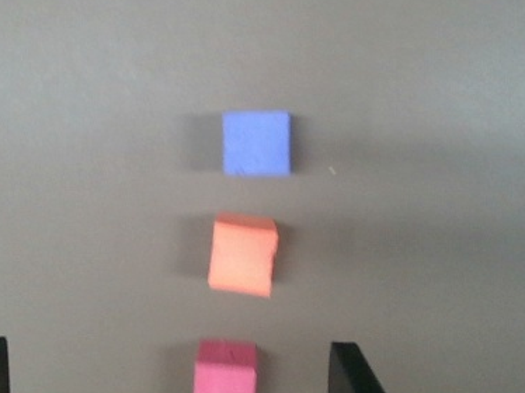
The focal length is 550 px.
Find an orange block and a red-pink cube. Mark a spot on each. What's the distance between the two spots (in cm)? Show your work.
Orange block: at (244, 239), depth ≈ 53.1 cm
Red-pink cube: at (225, 364), depth ≈ 54.5 cm
Offset across the image ≈ 12.9 cm
Depth offset = 54.5 - 53.1 = 1.4 cm
Total distance = sqrt(offset across the image^2 + depth offset^2) = sqrt(12.9^2 + 1.4^2) = 13.0 cm
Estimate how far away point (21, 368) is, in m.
0.61
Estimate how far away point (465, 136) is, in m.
0.55
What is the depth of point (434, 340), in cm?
57.7
